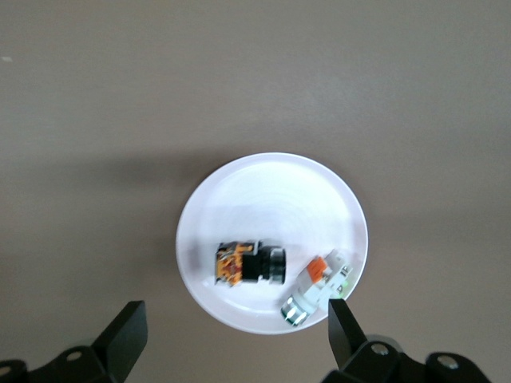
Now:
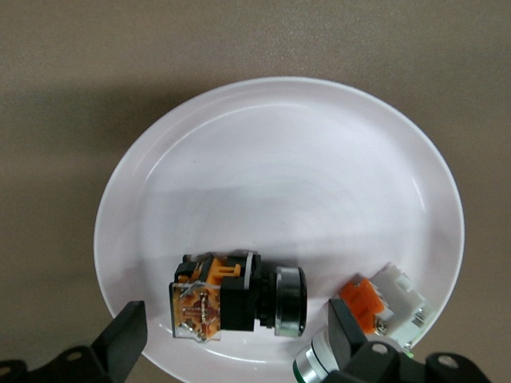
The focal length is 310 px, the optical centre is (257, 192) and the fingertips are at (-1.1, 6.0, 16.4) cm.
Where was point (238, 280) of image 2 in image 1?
[251, 252]
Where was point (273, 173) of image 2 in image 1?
[269, 198]
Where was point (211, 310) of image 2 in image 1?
[237, 268]
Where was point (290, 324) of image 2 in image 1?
[277, 276]
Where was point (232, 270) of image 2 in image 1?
[247, 248]
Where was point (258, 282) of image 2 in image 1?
[261, 253]
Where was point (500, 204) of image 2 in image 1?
[387, 218]
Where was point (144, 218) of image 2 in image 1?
[201, 220]
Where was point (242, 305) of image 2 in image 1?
[254, 264]
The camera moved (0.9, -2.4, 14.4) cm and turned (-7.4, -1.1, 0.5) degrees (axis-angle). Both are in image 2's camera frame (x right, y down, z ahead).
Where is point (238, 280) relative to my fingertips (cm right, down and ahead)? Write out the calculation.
Match in image 1: (251, 252)
Lens distortion: small
Corrected for the turn = (251, 252) rotated by (7.4, 1.1, -0.5) degrees = (257, 211)
Disparity in y = 211 − 280 = -69 px
Pixels from centre = 211 − 192 = 19 px
Depth = (focal length × move down − pixels from centre × move ahead) ÷ disparity = (310 × (-2.4) − 19 × 14.4) ÷ (-69) = (-744 − 273.6) ÷ (-69) = -1017.6 ÷ (-69) = 14.7 cm
Right of the camera = (x − centre x) × depth ÷ focal length = (238 − 257) × 14.7 ÷ 310 = -0.9 cm
Down from the camera = (y − centre y) × depth ÷ focal length = (280 − 192) × 14.7 ÷ 310 = 4.2 cm
Offset = (right, down, depth) − fingertips = (-0.9, 4.2, 14.7) − (-1.1, 6.0, 16.4) = (0.2, -1.8, -1.7) cm
Between the fingers? no
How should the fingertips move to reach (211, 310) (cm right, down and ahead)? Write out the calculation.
Match in image 1: (237, 268)
Lens distortion: small
Corrected for the turn = (237, 268) rotated by (7.4, 1.1, -0.5) degrees = (244, 227)
Disparity in y = 227 − 310 = -83 px
Pixels from centre = 227 − 192 = 35 px
Depth = (focal length × move down − pixels from centre × move ahead) ÷ disparity = (310 × (-2.4) − 35 × 14.4) ÷ (-83) = (-744 − 504) ÷ (-83) = -1248 ÷ (-83) = 15.0 cm
Right of the camera = (x − centre x) × depth ÷ focal length = (211 − 257) × 15.0 ÷ 310 = -2.2 cm
Down from the camera = (y − centre y) × depth ÷ focal length = (310 − 192) × 15.0 ÷ 310 = 5.7 cm
Offset = (right, down, depth) − fingertips = (-2.2, 5.7, 15.0) − (-1.1, 6.0, 16.4) = (-1.1, -0.3, -1.4) cm
Between the fingers? yes
